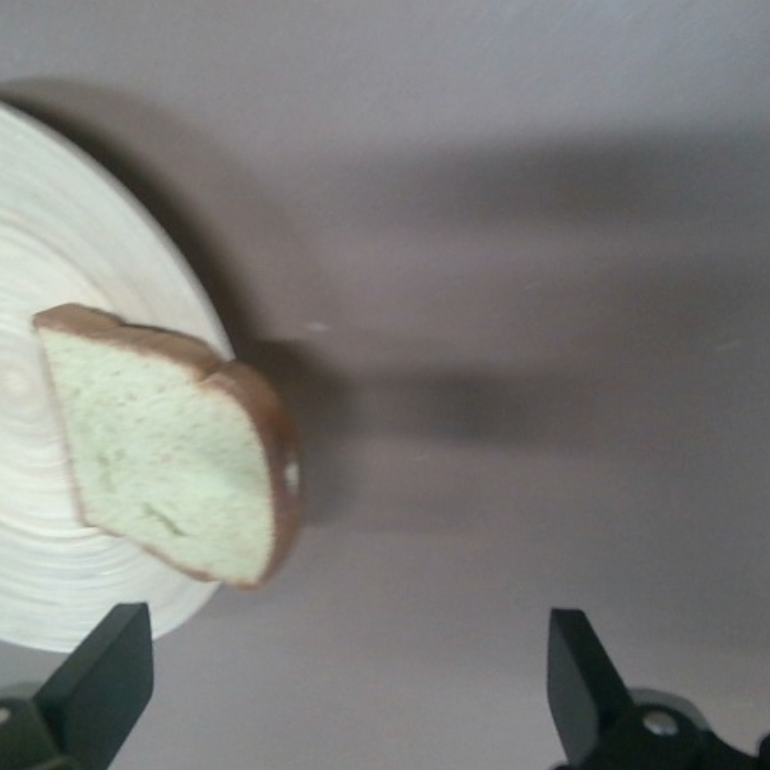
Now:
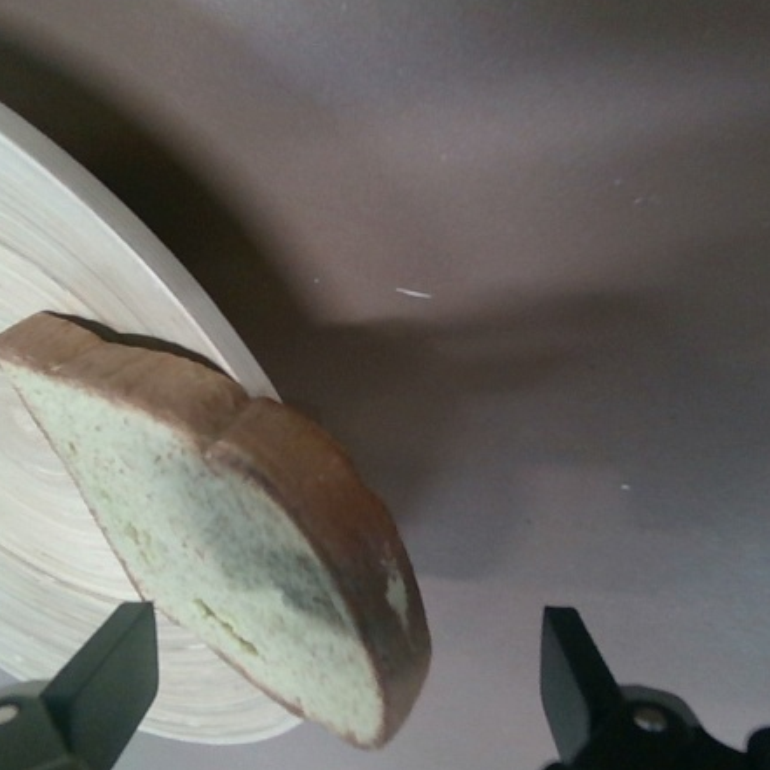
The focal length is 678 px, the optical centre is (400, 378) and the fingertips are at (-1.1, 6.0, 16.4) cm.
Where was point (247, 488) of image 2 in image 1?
[225, 400]
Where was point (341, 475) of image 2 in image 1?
[276, 403]
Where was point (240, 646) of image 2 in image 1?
[170, 534]
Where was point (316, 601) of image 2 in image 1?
[247, 473]
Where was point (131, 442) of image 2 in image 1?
[144, 380]
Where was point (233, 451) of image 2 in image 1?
[222, 379]
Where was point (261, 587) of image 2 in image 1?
[208, 473]
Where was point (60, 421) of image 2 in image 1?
[76, 372]
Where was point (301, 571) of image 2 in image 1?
[243, 452]
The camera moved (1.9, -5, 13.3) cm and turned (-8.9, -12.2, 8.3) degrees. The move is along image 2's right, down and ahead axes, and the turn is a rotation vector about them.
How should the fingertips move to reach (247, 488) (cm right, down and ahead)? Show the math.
In image 1: (225, 400)
Lens distortion: small
Corrected for the turn = (225, 400) rotated by (8.9, 12.2, -8.3) degrees = (370, 309)
Shift in y = 309 - 488 = -179 px
Pixels from centre = 309 - 378 = -69 px
Depth = (focal length × move down - pixels from centre × move ahead) / shift = (678 × (-5) - (-69) × 13.3) / (-179) = (-3390 - (-917.7)) / (-179) = -2472.3 / (-179) = 13.8 cm
Right of the camera = (x - centre x) × depth / focal length = (247 - 400) × 13.8 / 678 = -3.1 cm
Down from the camera = (y - centre y) × depth / focal length = (488 - 378) × 13.8 / 678 = 2.2 cm
From the fingertips = (right, down, depth) - fingertips = (-3.1, 2.2, 13.8) - (-1.1, 6.0, 16.4) = (-2.0, -3.8, -2.6) cm
Between the fingers? no
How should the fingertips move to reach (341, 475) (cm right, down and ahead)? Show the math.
In image 1: (276, 403)
Lens distortion: small
Corrected for the turn = (276, 403) rotated by (8.9, 12.2, -8.3) degrees = (418, 305)
Shift in y = 305 - 475 = -170 px
Pixels from centre = 305 - 378 = -73 px
Depth = (focal length × move down - pixels from centre × move ahead) / shift = (678 × (-5) - (-73) × 13.3) / (-170) = (-3390 - (-970.9)) / (-170) = -2419.1 / (-170) = 14.2 cm
Right of the camera = (x - centre x) × depth / focal length = (341 - 400) × 14.2 / 678 = -1.2 cm
Down from the camera = (y - centre y) × depth / focal length = (475 - 378) × 14.2 / 678 = 2.0 cm
From the fingertips = (right, down, depth) - fingertips = (-1.2, 2.0, 14.2) - (-1.1, 6.0, 16.4) = (-0.1, -4.0, -2.2) cm
Between the fingers? no
